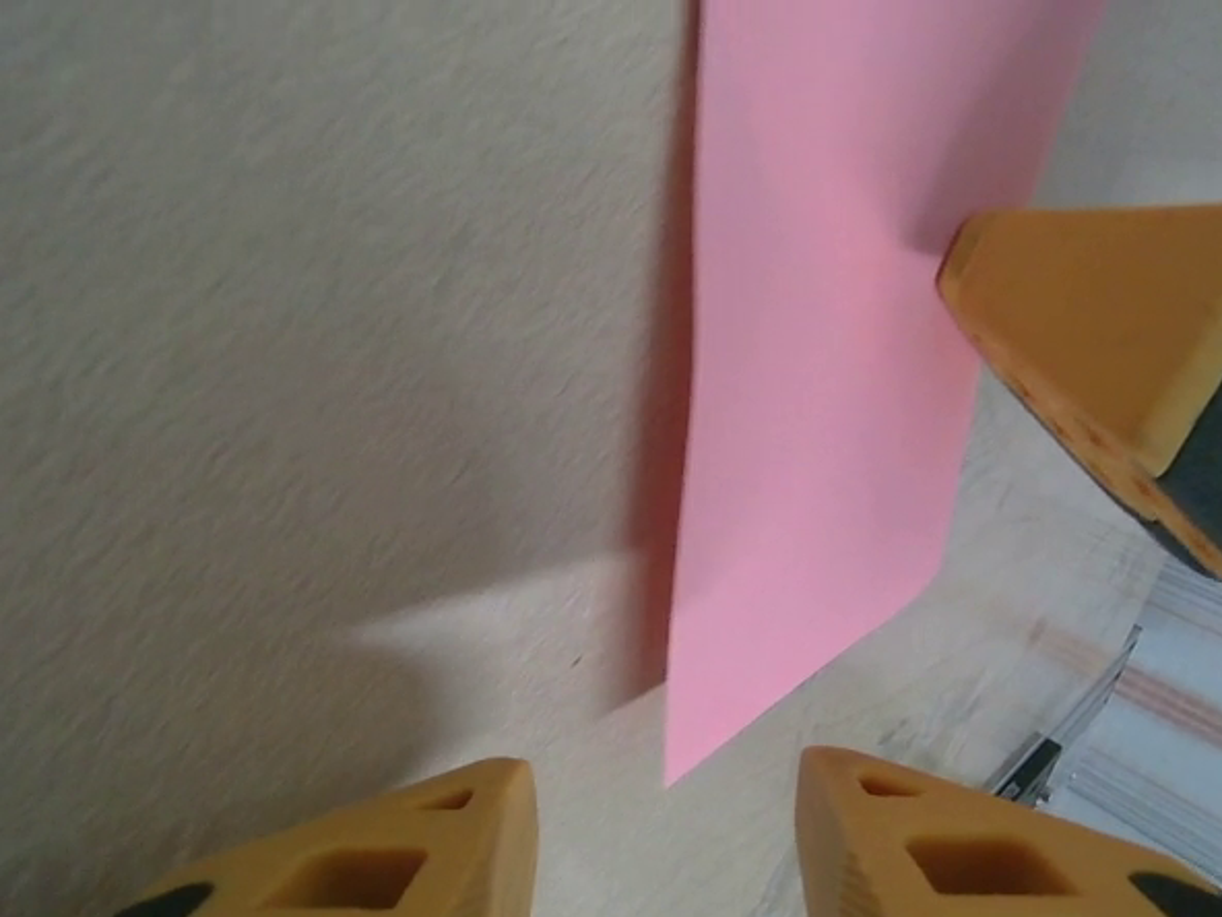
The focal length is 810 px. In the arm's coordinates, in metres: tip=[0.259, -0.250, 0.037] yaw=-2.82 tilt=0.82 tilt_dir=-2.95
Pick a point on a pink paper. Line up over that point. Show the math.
Pink paper: pixel (863, 122)
Spot straight below the gripper: (535, 687)
Offset right in the image ≈ 0.060 m
Offset up in the image ≈ 0.064 m
Image right, in the arm's axes = (cos(yaw), sin(yaw)) = (cos(-2.82), sin(-2.82)) = (-0.949, -0.316)
Image up, in the arm's axes = (-sin(yaw), cos(yaw)) = (0.316, -0.949)
Move = offset right × image right + offset up × image up = 0.060 × (-0.949, -0.316) + 0.064 × (0.316, -0.949) = (-0.037, -0.080) m
Target = tip + move = (0.259, -0.250) + (-0.037, -0.080) = (0.222, -0.330) m
Length of the move = √((-0.037)² + (-0.080)²) = 0.088 m
Lined up before the move (within 0.02 m)? 0.088 ≥ 0.02, so no
